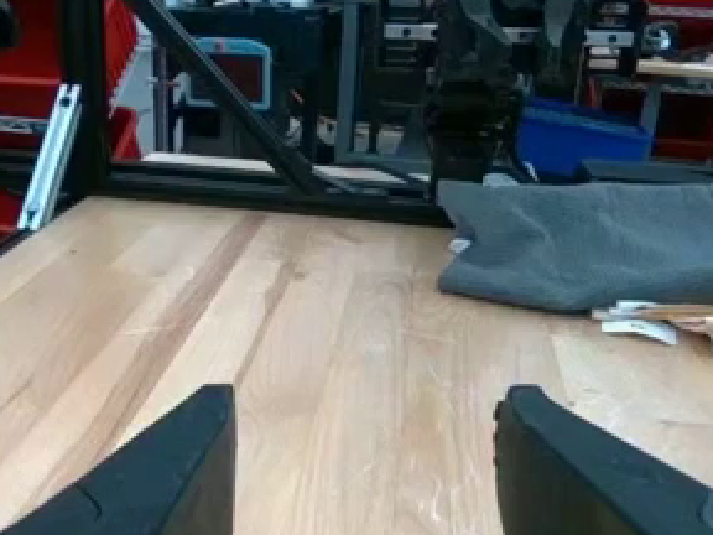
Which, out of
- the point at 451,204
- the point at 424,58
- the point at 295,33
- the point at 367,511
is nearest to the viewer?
the point at 367,511

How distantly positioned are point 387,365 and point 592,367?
133mm

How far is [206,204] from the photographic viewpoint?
79.4 cm

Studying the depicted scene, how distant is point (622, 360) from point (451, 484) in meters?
0.196

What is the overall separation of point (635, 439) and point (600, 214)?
276 millimetres

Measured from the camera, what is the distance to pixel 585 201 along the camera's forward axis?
0.688 metres

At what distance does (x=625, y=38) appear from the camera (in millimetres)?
581

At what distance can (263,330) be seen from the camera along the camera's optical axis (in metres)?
0.534

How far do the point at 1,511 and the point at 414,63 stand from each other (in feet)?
1.353

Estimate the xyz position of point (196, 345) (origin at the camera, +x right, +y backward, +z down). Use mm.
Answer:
(-103, -506, 50)

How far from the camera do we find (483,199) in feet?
2.226

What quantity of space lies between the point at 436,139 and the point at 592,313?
0.229 meters

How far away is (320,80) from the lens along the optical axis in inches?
116.45

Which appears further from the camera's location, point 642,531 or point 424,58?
point 424,58

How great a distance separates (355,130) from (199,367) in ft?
8.546

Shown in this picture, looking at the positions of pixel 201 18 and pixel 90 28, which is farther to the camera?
pixel 201 18

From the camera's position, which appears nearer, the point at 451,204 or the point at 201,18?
the point at 451,204

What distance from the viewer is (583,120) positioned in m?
2.986

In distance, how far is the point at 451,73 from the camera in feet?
1.892

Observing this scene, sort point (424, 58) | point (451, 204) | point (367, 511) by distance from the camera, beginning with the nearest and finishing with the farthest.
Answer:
point (367, 511)
point (424, 58)
point (451, 204)

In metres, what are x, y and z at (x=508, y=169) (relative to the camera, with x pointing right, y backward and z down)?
(0.140, -0.765, -0.091)

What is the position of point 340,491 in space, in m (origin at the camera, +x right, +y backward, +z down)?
(-0.008, -0.379, 0.107)

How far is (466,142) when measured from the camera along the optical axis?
0.728 m
